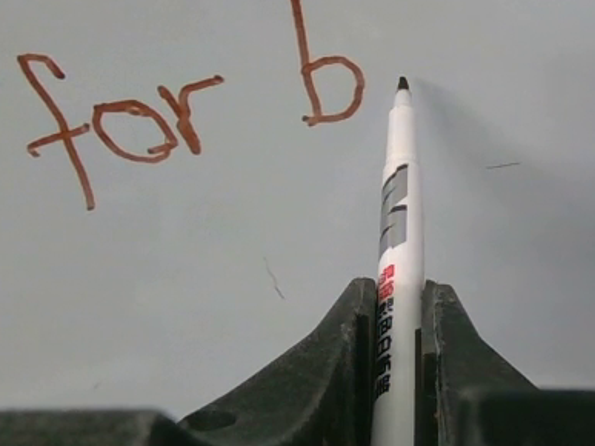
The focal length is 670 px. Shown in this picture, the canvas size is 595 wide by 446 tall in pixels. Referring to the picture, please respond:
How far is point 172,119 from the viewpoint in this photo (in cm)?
21.0

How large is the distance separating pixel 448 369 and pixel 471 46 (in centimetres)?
13.0

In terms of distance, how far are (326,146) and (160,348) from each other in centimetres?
10.9

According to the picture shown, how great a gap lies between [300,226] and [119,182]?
0.06m

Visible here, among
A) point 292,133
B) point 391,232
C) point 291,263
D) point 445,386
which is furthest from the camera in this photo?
point 291,263

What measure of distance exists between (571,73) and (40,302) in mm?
197

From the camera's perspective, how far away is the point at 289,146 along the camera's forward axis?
0.708ft

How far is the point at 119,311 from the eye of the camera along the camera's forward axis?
0.26m

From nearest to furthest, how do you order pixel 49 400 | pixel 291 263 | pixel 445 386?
pixel 445 386
pixel 291 263
pixel 49 400

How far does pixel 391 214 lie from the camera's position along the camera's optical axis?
0.15 metres

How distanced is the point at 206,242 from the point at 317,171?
0.05m

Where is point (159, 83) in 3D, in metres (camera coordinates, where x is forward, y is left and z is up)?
(0.202, 0.038, 0.040)

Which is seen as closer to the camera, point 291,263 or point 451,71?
point 451,71

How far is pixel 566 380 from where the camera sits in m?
0.29

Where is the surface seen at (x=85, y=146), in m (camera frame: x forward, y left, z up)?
(0.215, 0.062, 0.023)

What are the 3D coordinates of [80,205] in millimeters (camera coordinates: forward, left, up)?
(229, 67, 6)

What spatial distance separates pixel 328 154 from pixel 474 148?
4.8cm

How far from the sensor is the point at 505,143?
0.21 m

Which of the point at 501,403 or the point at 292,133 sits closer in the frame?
the point at 501,403

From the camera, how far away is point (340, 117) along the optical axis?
20.9cm

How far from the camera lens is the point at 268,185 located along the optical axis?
225 millimetres

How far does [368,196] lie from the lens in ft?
0.75

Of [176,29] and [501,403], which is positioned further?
[176,29]
